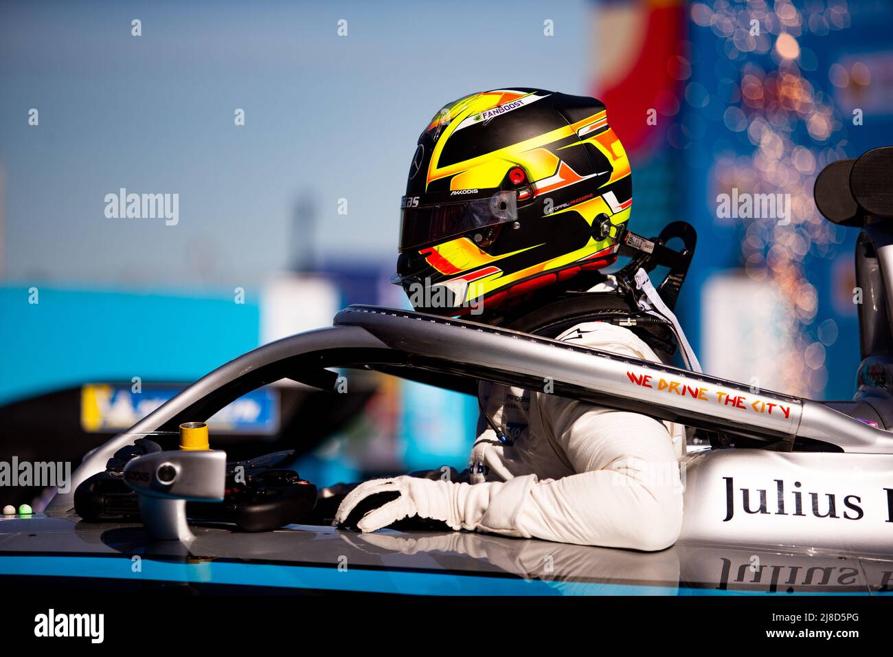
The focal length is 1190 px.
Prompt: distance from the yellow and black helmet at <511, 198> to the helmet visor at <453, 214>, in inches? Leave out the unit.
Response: 3.1

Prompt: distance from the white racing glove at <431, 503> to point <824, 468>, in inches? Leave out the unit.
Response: 17.9

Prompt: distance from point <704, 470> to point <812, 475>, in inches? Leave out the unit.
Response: 4.8

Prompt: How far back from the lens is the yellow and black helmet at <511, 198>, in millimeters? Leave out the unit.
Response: 1534

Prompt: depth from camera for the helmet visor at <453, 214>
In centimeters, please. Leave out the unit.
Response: 154.4

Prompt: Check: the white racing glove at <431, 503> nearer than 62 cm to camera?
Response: No.

